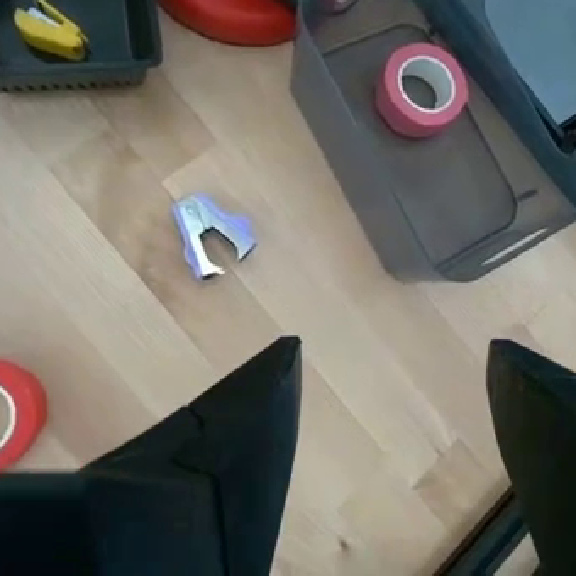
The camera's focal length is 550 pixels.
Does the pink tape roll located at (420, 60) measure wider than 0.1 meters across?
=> no
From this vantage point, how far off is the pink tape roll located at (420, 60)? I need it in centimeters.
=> approx. 39.1 centimeters
